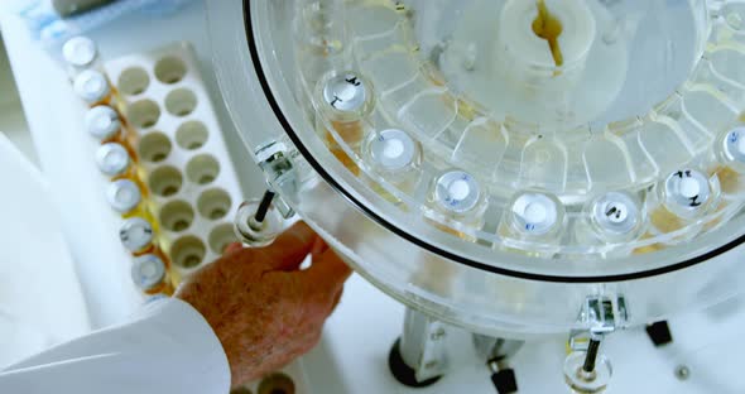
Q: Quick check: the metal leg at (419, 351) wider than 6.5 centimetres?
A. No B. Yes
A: A
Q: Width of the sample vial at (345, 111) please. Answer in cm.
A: 2.3 centimetres
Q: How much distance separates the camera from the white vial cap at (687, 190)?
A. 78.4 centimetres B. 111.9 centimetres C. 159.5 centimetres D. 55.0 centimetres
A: D
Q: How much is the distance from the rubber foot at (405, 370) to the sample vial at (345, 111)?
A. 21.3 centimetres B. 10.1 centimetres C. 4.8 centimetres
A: A
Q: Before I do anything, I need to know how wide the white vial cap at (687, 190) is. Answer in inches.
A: 0.8 inches
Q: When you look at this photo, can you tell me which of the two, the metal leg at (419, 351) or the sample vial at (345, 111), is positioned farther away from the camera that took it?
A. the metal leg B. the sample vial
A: A
